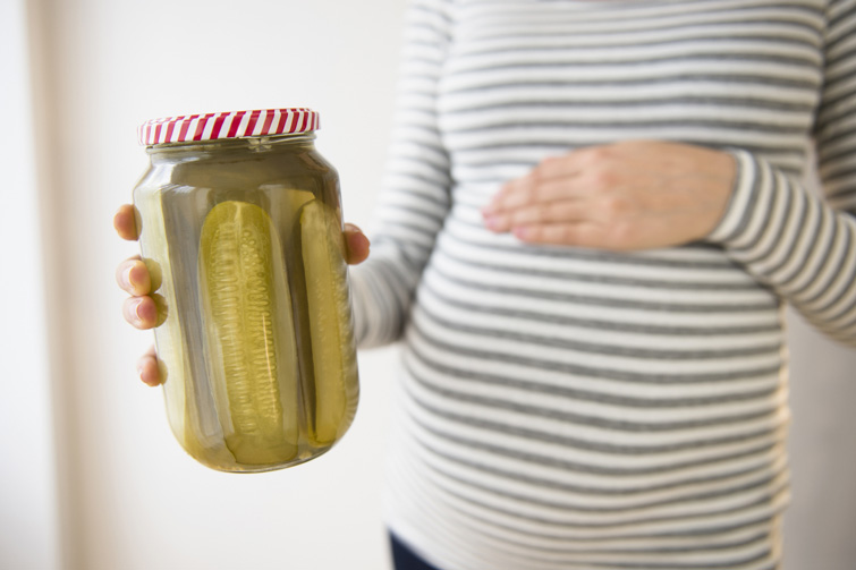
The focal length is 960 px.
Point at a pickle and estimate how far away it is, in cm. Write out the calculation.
Position in the image: (249, 332)
Endpoints: (234, 201), (263, 464)
Span in the image = sqrt((263 - 234)^2 + (464 - 201)^2) = 265 px
True span ≈ 12.4 cm
Distance from the camera = focal length * true span / span in the image = 960 * 12.4 / 265 = 44.9 cm
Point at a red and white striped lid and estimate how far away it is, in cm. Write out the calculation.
Position in the image: (226, 126)
Endpoints: (137, 133), (316, 119)
Span in the image = sqrt((316 - 137)^2 + (133 - 119)^2) = 180 px
True span ≈ 8.1 cm
Distance from the camera = focal length * true span / span in the image = 960 * 8.1 / 180 = 43.2 cm
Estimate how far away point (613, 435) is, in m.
0.57
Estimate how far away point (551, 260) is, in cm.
59.3
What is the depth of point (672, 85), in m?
0.58
